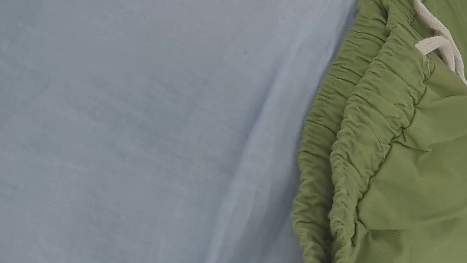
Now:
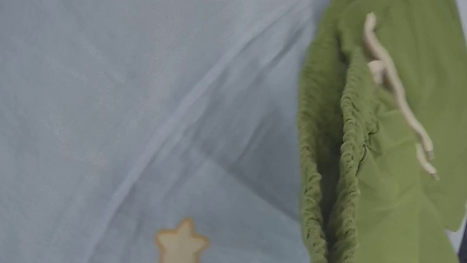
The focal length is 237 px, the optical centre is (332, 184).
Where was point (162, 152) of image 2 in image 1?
[235, 238]
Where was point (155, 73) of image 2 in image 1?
[190, 123]
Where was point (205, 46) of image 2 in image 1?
[250, 67]
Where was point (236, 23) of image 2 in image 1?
[279, 28]
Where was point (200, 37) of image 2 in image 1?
[239, 55]
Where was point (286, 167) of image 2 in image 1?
hidden
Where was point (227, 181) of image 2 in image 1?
hidden
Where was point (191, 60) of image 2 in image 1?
[237, 92]
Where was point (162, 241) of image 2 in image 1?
out of view
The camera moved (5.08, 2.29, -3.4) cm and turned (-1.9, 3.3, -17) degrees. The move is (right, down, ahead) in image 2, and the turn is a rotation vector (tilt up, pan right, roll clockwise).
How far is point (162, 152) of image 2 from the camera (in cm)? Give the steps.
Same point in image 1: (235, 238)
Lens distortion: too large to triangulate
Estimated depth ≈ 11.3 cm
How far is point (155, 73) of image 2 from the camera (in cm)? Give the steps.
Same point in image 1: (190, 123)
Lens distortion: too large to triangulate
Estimated depth ≈ 10.0 cm
